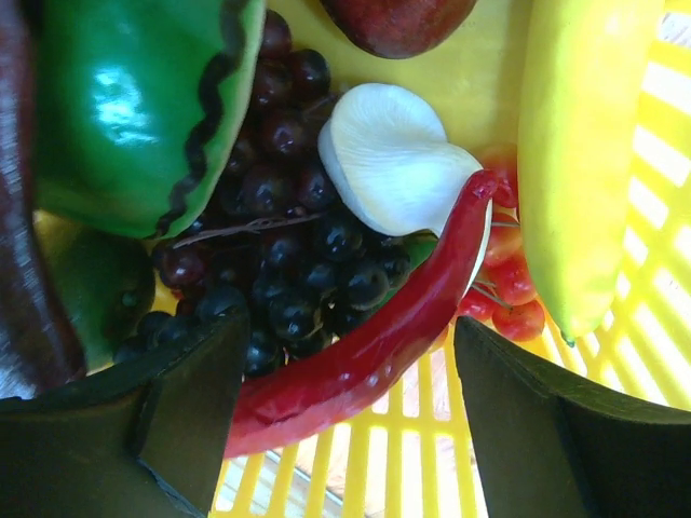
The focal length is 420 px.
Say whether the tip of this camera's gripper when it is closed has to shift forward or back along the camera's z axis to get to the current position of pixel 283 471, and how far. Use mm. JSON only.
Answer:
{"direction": "forward", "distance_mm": 30}

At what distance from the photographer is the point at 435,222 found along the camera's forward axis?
0.14 meters

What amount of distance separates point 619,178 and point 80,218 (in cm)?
18.0

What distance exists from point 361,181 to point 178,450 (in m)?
0.09

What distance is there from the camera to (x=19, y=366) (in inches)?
3.87

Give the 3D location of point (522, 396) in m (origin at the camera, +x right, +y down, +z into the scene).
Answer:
(0.034, 0.027, 0.084)

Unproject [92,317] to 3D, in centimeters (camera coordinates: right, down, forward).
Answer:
(-10.6, 2.2, 17.0)

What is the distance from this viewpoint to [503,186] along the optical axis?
162mm

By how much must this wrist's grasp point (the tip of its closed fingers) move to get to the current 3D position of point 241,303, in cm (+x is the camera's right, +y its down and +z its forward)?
(-4.1, -0.3, 0.9)

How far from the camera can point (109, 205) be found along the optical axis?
0.14 meters

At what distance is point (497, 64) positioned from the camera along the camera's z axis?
15.3 cm

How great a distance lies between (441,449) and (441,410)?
0.73 inches

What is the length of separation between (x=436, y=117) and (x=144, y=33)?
10.4 centimetres

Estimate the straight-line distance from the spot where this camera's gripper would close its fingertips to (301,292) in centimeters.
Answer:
1.9

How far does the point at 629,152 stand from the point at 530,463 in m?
0.10

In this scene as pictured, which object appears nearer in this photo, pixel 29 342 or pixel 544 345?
pixel 29 342

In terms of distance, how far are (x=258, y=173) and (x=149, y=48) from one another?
0.05 m

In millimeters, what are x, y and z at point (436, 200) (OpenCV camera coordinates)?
(28, -21, 141)

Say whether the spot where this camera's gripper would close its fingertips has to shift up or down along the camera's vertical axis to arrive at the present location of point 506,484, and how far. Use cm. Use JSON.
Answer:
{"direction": "down", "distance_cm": 3.0}

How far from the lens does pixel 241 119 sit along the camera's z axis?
4.78 inches

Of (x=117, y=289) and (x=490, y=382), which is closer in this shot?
(x=490, y=382)

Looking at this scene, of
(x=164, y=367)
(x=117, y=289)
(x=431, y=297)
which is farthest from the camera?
(x=117, y=289)

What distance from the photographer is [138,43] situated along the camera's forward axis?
10.4cm

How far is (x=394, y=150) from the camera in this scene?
0.469 feet

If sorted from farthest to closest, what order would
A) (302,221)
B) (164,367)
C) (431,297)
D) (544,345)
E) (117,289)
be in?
(544,345) > (117,289) > (302,221) > (431,297) > (164,367)

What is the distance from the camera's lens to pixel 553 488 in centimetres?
7.1
